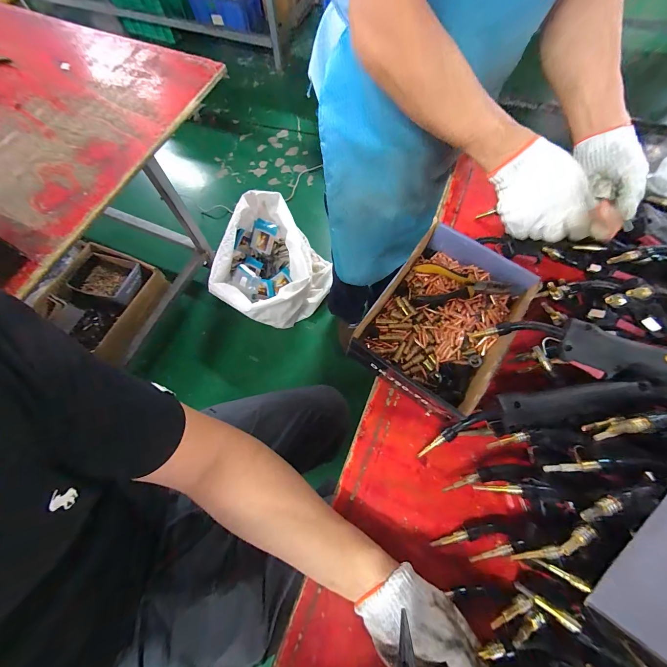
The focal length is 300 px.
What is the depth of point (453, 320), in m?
0.413
